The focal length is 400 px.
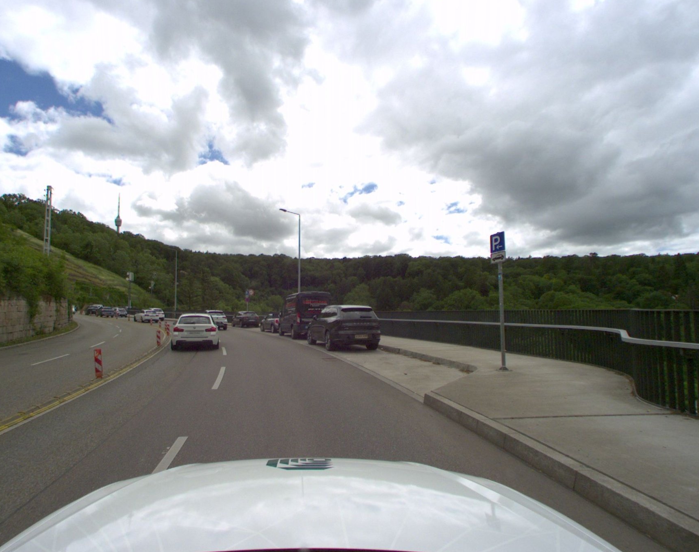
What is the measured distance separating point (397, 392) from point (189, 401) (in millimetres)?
3737

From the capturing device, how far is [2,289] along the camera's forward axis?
14815mm

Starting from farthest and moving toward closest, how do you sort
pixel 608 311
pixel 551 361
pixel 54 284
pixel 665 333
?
pixel 54 284
pixel 551 361
pixel 608 311
pixel 665 333

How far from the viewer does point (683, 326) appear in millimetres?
5694

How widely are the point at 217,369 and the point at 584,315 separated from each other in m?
9.24

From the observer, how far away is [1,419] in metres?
4.75

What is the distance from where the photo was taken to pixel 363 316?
14.5 meters

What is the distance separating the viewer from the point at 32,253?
20050 mm

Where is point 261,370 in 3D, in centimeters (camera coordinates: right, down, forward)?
(-229, 239, 975)

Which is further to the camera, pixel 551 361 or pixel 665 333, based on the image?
pixel 551 361

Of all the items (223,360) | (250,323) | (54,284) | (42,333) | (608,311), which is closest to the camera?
(608,311)

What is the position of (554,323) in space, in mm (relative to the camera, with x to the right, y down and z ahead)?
(5301, 1300, 11350)

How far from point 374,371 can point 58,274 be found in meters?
21.9

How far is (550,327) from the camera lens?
11543 mm

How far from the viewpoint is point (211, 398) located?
662cm

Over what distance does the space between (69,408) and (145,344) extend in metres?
12.5

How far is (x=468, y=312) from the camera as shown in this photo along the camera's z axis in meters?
15.2

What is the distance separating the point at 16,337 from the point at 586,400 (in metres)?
21.3

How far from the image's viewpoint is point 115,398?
6.46m

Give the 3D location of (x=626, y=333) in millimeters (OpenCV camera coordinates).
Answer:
(4398, 949, 7100)

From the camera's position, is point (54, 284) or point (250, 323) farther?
point (250, 323)

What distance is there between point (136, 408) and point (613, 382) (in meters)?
8.21

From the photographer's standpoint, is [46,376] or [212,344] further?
[212,344]
